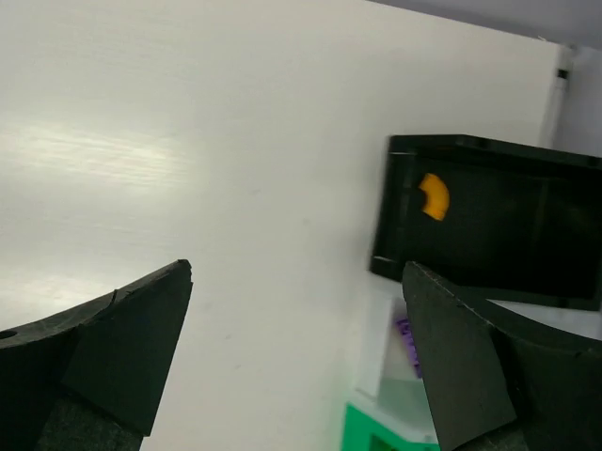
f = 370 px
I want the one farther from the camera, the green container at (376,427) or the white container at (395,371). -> My answer is the white container.
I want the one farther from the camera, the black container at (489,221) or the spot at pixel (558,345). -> My answer is the black container at (489,221).
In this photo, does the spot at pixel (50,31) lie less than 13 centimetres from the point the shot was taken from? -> Nope
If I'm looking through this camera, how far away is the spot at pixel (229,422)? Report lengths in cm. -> 35.7 centimetres from the camera.
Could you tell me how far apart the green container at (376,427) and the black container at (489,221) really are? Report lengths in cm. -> Around 21.6 centimetres.
